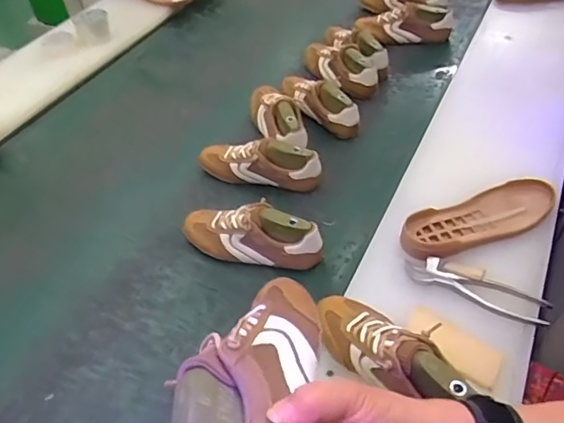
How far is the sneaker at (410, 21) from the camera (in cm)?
130.8
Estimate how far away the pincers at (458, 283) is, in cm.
70.4
